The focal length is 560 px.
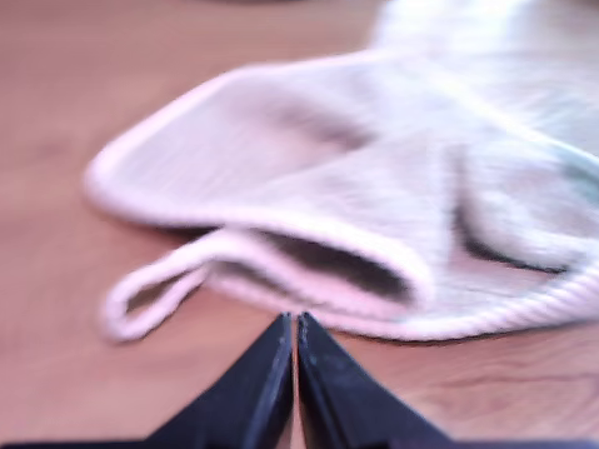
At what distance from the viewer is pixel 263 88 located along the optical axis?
308mm

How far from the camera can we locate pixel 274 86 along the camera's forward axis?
31.0 centimetres

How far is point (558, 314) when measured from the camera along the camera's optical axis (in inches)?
10.05

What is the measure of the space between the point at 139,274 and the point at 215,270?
3.7 centimetres

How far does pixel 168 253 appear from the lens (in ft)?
0.77

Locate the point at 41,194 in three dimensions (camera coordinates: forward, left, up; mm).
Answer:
(235, 109, 13)

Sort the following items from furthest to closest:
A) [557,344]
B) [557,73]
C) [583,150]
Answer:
[557,73] → [583,150] → [557,344]

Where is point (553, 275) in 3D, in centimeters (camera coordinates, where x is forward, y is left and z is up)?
(27.3, -11.9, -2.4)

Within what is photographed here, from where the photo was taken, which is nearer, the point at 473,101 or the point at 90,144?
the point at 90,144

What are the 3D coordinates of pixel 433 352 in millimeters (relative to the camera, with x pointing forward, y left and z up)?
(237, -55, -52)

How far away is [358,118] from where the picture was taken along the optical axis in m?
0.31

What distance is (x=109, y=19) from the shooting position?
33.9 centimetres

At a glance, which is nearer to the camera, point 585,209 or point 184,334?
point 184,334

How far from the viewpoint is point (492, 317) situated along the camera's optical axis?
0.24m

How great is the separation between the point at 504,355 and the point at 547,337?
28 mm

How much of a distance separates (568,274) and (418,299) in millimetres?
83

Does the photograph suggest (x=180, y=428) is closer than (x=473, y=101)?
Yes

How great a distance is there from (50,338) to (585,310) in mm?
224

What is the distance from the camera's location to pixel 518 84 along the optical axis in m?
0.43

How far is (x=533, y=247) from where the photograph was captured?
268 mm

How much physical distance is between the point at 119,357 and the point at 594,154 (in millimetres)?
334

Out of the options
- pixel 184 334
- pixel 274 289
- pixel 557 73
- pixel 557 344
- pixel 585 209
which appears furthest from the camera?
pixel 557 73

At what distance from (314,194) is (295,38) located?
0.19m
